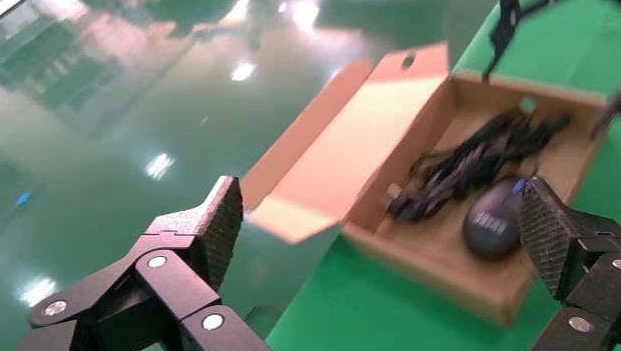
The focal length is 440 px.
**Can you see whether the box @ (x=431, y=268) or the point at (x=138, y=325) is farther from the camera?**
the box @ (x=431, y=268)

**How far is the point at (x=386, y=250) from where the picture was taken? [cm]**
41.3 cm

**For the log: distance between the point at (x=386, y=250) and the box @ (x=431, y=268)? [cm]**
4.9 cm

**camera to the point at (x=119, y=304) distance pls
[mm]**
105 mm

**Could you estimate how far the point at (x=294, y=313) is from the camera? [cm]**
46.7 cm

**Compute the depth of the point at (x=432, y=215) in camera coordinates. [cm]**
45.2 cm

